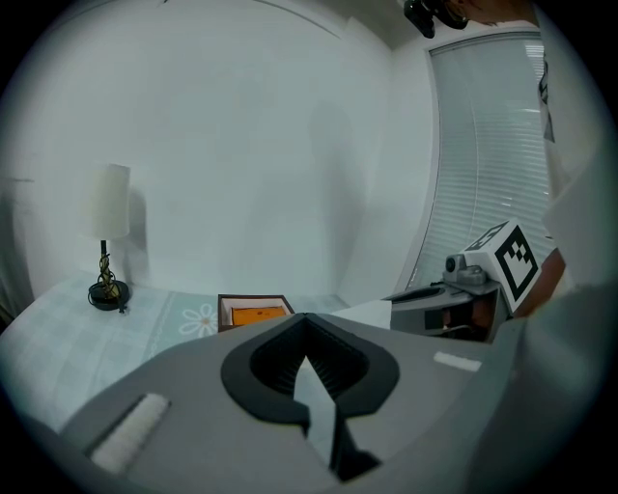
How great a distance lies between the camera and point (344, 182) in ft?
1.972

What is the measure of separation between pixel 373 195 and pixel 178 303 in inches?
35.66

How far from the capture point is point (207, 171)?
355mm

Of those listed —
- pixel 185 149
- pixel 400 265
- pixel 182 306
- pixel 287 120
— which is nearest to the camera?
pixel 185 149

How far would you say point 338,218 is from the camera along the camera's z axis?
637mm

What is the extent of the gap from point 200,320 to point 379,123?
1151 millimetres

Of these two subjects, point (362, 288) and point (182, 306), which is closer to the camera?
point (182, 306)

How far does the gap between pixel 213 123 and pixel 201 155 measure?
0.366ft

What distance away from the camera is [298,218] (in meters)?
0.547

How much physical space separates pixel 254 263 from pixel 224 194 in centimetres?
25.8

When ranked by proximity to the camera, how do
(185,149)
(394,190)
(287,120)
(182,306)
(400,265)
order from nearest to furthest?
(185,149) < (182,306) < (287,120) < (400,265) < (394,190)

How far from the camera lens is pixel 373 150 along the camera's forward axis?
63.2cm

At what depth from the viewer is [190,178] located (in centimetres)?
33.7

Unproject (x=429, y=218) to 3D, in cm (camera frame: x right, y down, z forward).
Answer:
(44.7, -10.3, 44.7)

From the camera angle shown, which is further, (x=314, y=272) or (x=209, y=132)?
(x=314, y=272)

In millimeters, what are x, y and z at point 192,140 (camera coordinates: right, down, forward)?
(-341, -312, 303)

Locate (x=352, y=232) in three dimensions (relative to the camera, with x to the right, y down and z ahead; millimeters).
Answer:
(218, -70, 700)

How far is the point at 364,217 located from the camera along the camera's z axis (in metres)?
0.697

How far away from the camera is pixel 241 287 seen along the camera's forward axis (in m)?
0.508

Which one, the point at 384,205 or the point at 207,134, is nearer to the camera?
the point at 207,134

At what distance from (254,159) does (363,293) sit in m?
0.697

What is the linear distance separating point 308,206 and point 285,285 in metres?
0.335

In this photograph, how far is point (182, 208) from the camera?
0.348m
